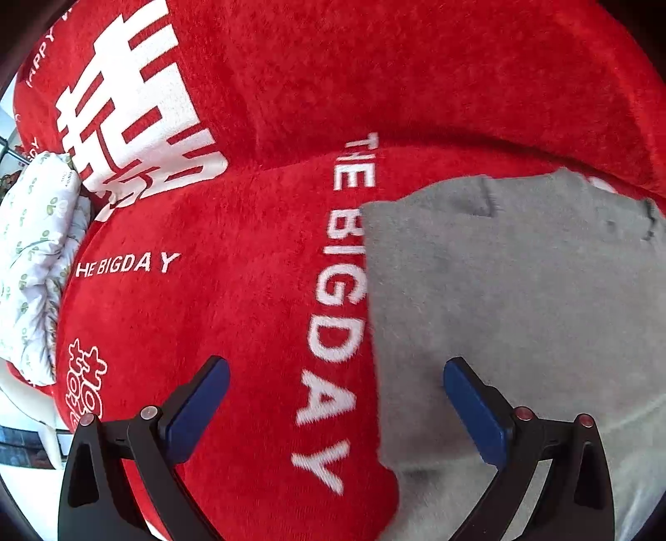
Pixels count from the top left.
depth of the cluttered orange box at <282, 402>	Not in frame.
red blanket position in the image	<233, 300>
farther-by the spot at <271, 214> vs the grey garment at <520, 300>	4.1 in.
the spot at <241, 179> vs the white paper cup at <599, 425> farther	Not in view.
